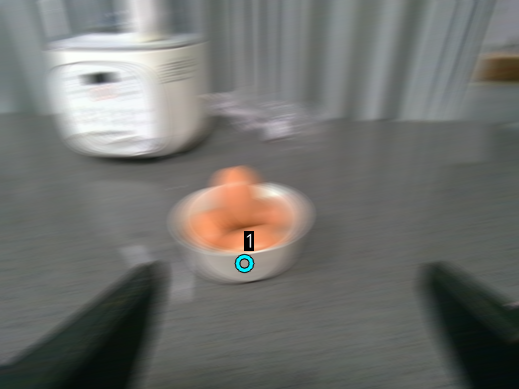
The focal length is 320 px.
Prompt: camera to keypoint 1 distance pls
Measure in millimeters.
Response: Roughly 266 mm.

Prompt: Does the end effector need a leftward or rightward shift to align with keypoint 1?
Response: Left.

